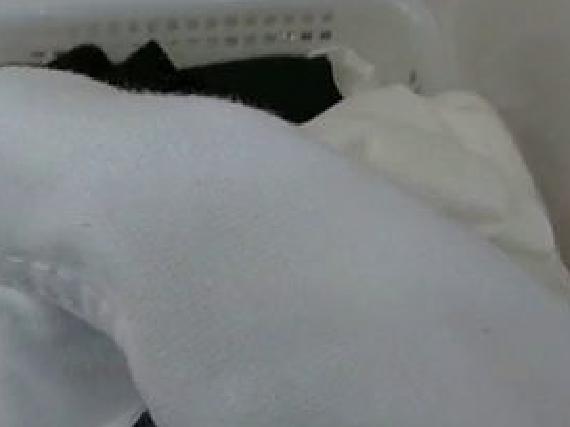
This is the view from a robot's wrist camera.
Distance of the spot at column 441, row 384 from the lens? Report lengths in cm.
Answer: 9.7 centimeters
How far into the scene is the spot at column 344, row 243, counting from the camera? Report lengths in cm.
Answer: 9.7 centimeters
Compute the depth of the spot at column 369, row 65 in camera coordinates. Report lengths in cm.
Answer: 45.3 centimeters
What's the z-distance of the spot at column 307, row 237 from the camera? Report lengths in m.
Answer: 0.096 meters
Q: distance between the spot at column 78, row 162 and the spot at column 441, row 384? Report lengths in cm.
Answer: 5.0 centimeters
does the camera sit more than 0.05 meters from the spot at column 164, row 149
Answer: yep
